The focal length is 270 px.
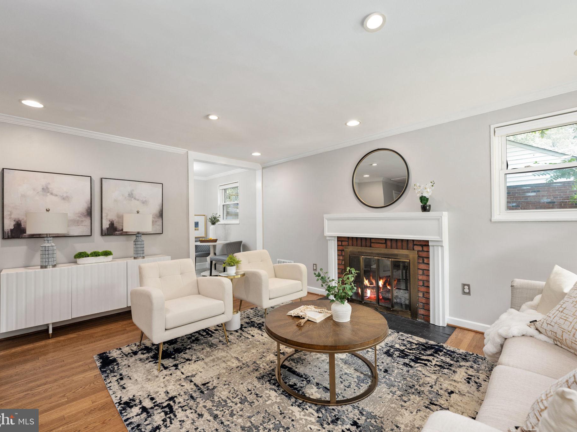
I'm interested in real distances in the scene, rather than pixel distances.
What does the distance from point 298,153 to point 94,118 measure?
2.87 metres

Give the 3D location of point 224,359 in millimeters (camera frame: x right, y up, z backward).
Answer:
(-561, -1268, -2441)

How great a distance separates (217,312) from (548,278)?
2.75m

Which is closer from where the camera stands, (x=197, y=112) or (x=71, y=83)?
(x=71, y=83)

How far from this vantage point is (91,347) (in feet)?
9.09

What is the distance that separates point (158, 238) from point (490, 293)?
4282mm

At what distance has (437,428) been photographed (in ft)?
2.84

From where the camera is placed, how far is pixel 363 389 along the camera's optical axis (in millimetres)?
1950

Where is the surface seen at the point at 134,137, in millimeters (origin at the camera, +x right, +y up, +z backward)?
(-2107, 1076, -3796)

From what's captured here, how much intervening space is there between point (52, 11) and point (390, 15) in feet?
6.21

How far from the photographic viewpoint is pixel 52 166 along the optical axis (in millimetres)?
3323

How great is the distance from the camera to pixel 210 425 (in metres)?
1.66

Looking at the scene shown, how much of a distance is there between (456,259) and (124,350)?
358 centimetres

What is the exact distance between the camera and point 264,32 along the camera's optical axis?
1.72 metres

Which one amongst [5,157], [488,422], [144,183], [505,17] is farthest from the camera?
[144,183]

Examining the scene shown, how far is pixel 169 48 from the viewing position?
1.86 m

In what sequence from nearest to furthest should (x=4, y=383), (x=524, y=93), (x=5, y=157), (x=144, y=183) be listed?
(x=4, y=383)
(x=524, y=93)
(x=5, y=157)
(x=144, y=183)

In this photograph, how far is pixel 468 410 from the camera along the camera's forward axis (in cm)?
168

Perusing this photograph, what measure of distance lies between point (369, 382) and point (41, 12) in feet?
10.3

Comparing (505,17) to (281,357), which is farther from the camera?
(281,357)

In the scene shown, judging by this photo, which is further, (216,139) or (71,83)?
(216,139)

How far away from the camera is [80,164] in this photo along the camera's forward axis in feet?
11.5

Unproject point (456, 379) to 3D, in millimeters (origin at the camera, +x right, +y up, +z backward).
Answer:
(1247, -1218, -2022)
